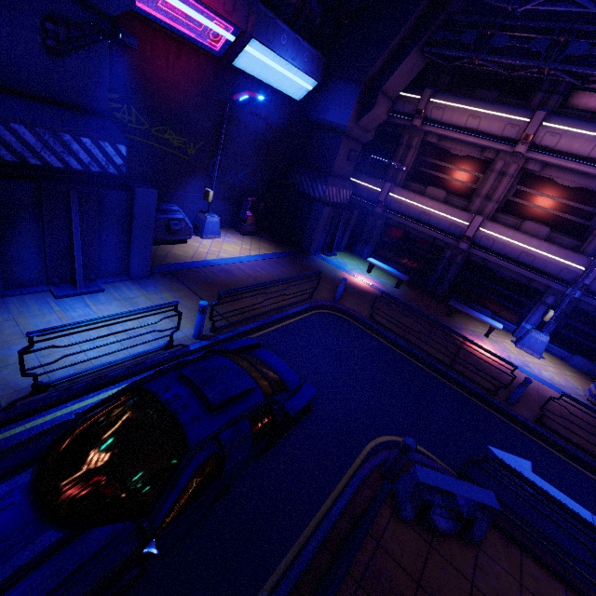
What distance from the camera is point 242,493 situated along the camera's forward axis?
4996 millimetres

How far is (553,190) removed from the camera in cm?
1376

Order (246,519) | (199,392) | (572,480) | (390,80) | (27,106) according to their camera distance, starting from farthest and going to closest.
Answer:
(390,80) > (572,480) > (27,106) > (246,519) > (199,392)

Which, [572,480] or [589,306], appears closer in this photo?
[572,480]

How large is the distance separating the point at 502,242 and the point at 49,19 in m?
17.1

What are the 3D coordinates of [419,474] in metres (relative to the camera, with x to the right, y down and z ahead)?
(2.08, 3.02, 5.10)

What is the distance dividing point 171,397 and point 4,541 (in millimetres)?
1919

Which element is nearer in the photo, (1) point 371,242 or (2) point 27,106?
(2) point 27,106

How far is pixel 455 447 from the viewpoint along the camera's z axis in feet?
24.5

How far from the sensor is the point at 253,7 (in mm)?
10367

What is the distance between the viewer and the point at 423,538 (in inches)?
200

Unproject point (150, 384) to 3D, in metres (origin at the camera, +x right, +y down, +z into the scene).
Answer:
(-2.13, 1.24, 4.29)

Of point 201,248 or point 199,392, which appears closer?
point 199,392

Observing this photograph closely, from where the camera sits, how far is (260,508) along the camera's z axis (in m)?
4.87

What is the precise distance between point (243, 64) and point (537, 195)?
569 inches

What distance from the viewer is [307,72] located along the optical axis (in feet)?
44.3

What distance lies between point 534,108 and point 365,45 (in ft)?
26.1

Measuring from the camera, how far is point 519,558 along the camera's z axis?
5293 millimetres

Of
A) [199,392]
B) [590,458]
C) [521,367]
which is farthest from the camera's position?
[521,367]

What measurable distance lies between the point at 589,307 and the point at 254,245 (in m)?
15.9

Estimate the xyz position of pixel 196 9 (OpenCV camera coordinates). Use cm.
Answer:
(-320, -914, 945)

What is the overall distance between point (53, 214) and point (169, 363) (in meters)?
4.31

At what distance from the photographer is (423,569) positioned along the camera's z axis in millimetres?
4660
